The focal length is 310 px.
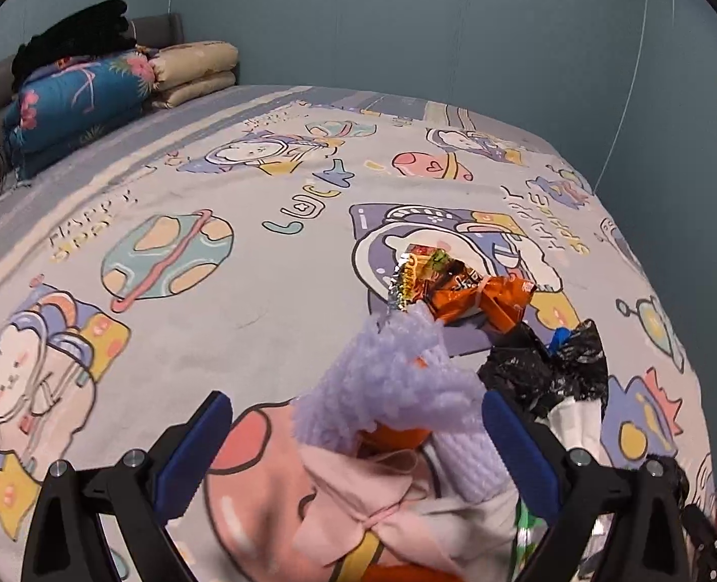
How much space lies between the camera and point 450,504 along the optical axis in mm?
142

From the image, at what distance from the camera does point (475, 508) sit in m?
0.142

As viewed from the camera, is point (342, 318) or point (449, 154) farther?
point (449, 154)

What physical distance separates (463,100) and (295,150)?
1.135 metres

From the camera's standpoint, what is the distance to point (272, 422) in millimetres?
194

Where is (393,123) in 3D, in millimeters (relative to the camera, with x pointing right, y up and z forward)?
(98, 472, 782)

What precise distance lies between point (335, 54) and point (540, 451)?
173.7 cm

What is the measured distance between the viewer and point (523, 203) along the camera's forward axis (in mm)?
488

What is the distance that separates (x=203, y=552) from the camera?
0.387 feet

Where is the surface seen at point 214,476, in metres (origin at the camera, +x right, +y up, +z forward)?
(-0.092, -0.117, 0.157)

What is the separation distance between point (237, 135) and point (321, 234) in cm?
48.5

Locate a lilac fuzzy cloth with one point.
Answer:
(396, 376)

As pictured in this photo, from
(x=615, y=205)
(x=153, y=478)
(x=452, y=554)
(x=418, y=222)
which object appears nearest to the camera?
(x=153, y=478)

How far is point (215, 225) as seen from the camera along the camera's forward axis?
0.356m

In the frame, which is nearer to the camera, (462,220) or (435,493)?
(435,493)

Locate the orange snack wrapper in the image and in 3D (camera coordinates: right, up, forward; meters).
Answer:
[457, 285], at (0.086, 0.005, 0.261)

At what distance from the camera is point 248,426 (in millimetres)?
188

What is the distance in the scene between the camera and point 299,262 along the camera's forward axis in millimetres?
319

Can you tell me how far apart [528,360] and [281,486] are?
190 mm
